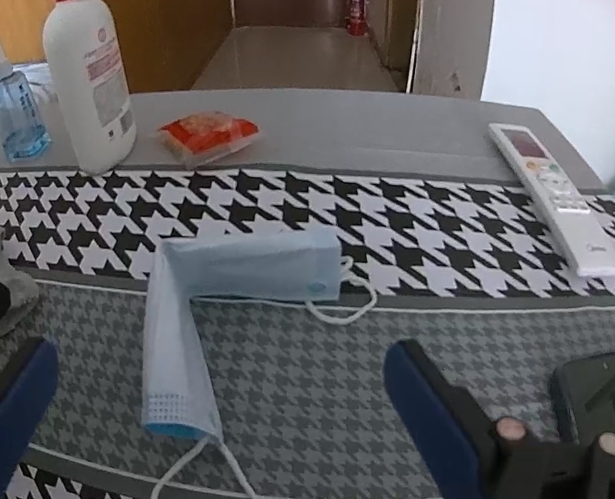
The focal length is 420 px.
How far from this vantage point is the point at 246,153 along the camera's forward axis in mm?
331

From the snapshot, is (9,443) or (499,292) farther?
(499,292)

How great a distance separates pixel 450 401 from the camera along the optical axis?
3.36 inches

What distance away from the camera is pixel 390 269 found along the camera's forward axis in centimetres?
24.6

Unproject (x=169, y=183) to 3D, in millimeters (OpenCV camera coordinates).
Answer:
(-104, -50, 299)

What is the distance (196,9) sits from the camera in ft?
7.219

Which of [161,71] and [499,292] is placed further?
[161,71]

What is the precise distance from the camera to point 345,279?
0.239 m

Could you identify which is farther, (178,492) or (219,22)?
(219,22)

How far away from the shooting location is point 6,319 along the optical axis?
7.72 inches

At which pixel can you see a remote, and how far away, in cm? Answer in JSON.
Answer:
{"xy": [551, 192], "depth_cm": 27.9}

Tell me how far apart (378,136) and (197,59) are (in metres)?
2.380

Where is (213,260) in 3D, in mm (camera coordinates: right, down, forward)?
(-45, 5, 196)

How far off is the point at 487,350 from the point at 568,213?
13.7 centimetres

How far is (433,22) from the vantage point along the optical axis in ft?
5.056

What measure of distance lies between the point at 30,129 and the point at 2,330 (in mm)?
225

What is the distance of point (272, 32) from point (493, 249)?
136.92 inches

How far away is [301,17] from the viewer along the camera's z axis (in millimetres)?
3293
